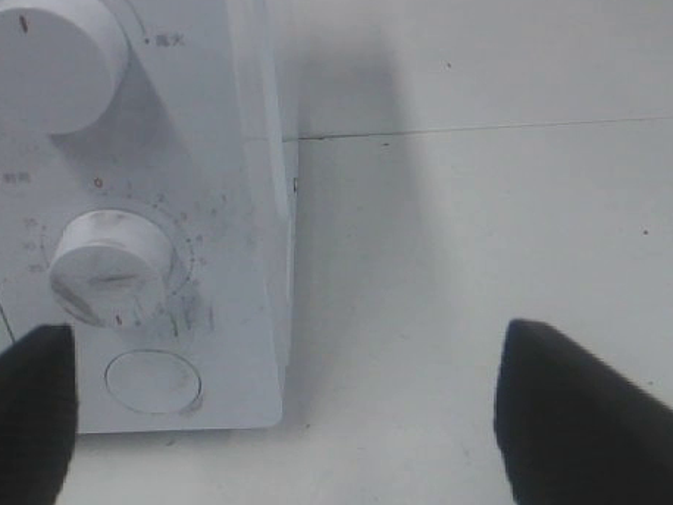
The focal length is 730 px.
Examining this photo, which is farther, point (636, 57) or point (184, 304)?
point (636, 57)

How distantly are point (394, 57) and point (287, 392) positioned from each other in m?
0.349

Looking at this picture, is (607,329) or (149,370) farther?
(607,329)

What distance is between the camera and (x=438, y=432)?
1.025 feet

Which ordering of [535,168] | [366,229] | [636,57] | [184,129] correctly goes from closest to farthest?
1. [184,129]
2. [366,229]
3. [535,168]
4. [636,57]

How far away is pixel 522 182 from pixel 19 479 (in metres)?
0.391

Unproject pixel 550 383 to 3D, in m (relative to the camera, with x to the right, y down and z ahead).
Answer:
(0.029, 0.018, 0.105)

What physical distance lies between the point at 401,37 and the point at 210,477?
43.9 centimetres

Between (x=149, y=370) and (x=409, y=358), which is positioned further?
(x=409, y=358)

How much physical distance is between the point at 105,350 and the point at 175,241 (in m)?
0.058

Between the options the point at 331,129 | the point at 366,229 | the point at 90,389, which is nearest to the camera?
the point at 90,389

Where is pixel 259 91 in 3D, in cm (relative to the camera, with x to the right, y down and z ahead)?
(-2.6, -5.5, 24.6)

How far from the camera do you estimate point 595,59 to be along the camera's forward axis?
57.3cm

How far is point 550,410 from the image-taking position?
0.348ft

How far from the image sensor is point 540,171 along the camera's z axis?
0.459 metres

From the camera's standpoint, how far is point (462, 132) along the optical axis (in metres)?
0.497

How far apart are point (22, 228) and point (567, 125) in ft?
1.243

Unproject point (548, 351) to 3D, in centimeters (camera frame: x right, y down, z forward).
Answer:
(3.0, 1.4, 10.8)

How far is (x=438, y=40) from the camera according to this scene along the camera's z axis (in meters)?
0.616

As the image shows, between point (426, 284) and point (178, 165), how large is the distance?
196 millimetres

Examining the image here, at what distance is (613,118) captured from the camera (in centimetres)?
50.5

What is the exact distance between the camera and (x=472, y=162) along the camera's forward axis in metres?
0.468

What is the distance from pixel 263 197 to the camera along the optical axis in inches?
10.03
